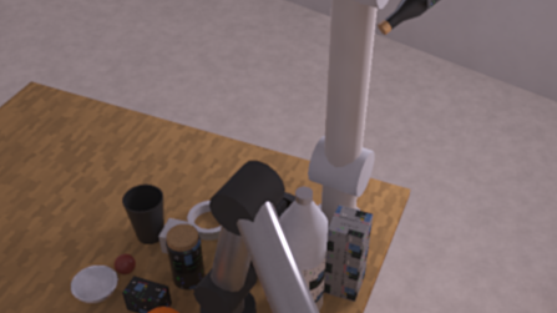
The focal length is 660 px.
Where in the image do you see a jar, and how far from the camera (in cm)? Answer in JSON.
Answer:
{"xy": [185, 256], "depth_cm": 128.1}

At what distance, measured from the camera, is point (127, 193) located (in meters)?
1.41

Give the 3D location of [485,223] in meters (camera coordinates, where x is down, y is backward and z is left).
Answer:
(0.283, -2.702, -0.872)

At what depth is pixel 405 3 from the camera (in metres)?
1.51

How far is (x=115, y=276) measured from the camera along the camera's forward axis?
1353 millimetres

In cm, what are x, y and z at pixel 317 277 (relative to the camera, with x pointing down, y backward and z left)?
(22.6, -122.6, -7.3)

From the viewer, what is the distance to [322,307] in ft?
4.33

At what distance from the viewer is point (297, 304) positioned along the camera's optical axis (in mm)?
939

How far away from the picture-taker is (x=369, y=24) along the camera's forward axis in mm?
1085

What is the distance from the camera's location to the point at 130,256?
1.38 m

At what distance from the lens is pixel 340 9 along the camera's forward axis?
106.8 cm
